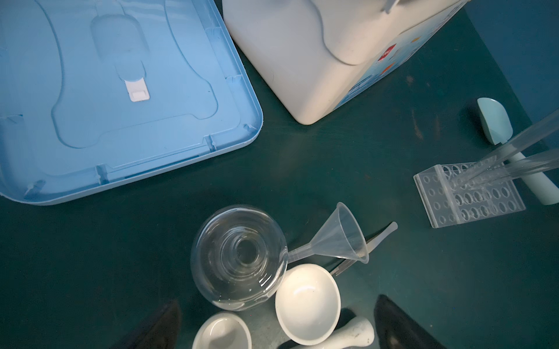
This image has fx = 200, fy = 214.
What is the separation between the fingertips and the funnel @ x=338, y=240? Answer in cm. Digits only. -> 11.1
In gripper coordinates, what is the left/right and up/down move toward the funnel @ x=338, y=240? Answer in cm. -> right by 6.2, down by 3.8
